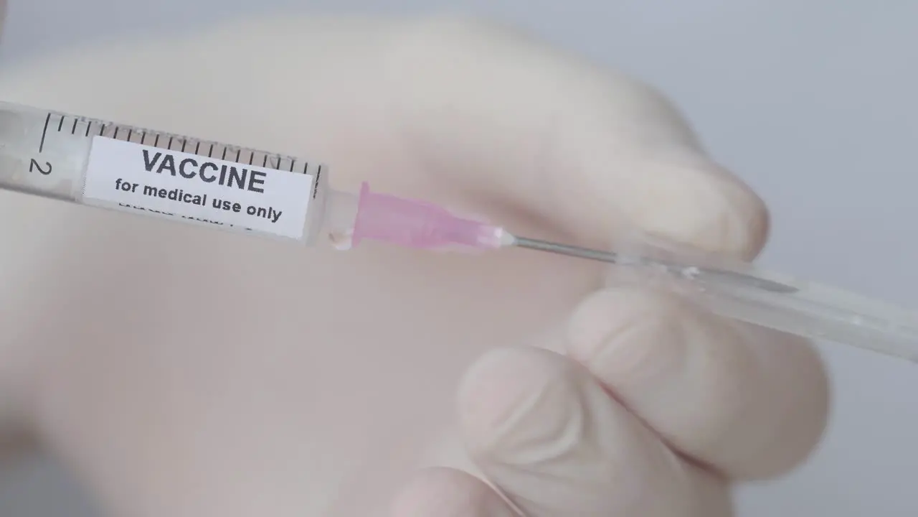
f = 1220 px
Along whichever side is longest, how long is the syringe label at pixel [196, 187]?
2.7 cm.

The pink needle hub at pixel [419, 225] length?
1.8 cm.

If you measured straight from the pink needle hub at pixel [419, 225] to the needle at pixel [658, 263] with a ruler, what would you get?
2.8 cm.

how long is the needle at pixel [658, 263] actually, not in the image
3.3 cm.

